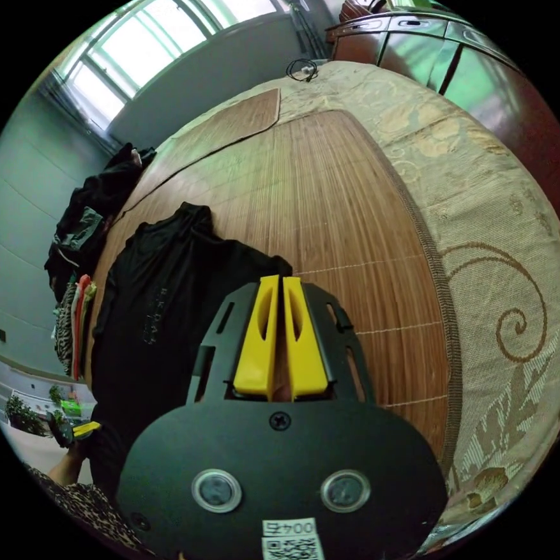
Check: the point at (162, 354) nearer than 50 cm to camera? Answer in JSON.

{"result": true}

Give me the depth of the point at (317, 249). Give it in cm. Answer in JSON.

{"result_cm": 21.6}

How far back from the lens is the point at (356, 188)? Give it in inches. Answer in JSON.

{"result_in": 8.9}

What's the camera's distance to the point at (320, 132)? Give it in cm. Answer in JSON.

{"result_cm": 31.5}

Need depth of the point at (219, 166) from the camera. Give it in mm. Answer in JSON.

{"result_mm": 413}

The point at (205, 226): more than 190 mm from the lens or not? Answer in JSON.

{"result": true}

